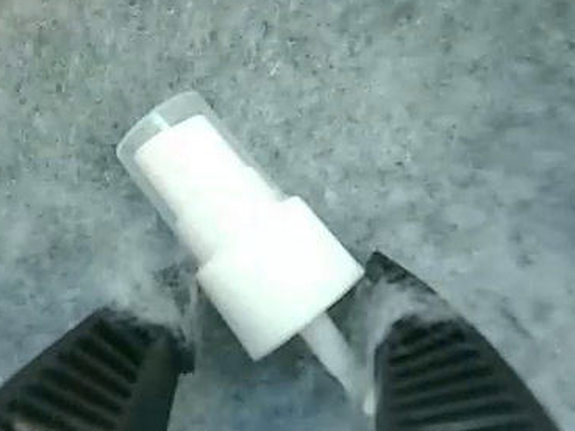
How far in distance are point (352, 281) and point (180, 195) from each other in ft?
0.103

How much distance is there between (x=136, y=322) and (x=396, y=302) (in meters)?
0.041

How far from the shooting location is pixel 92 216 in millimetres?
122

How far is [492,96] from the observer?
123 mm

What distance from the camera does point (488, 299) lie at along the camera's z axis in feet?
0.392

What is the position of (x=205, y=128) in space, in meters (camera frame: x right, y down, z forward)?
(-0.014, -0.015, 0.117)

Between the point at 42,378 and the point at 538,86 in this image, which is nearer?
the point at 42,378

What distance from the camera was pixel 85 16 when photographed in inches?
4.96

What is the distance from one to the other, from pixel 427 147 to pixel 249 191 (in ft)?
0.104

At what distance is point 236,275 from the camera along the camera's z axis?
0.365 feet

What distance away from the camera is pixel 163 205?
0.390 ft

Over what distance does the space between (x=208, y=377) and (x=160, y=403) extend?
12 millimetres

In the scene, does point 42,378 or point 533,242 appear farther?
point 533,242

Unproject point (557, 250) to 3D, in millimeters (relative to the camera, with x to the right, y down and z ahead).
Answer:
(43, 6, 120)

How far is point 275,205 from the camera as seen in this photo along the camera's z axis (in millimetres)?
116

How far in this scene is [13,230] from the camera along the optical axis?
122 mm

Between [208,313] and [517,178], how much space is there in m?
0.056

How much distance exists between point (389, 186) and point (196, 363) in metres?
0.044

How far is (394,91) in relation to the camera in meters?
0.124

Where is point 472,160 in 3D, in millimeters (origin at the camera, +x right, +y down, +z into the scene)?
(31, -9, 122)

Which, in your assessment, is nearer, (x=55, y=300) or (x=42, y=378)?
(x=42, y=378)
